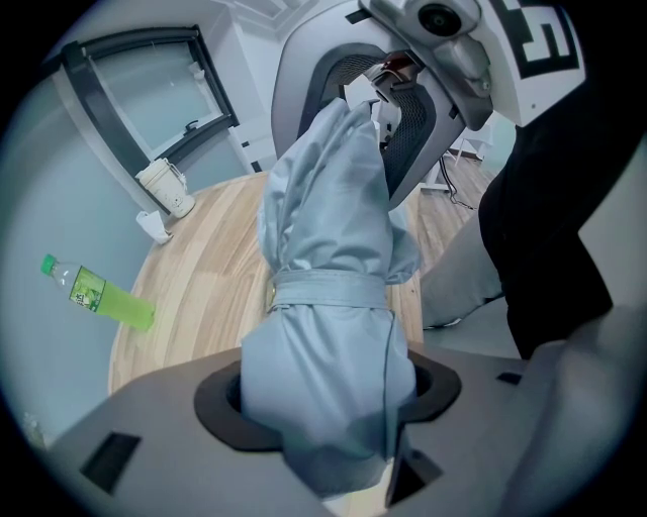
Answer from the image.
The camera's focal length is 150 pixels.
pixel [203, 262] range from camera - 23.6 centimetres.
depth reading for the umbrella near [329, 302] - 7.2 centimetres.
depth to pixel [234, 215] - 28.7 centimetres.
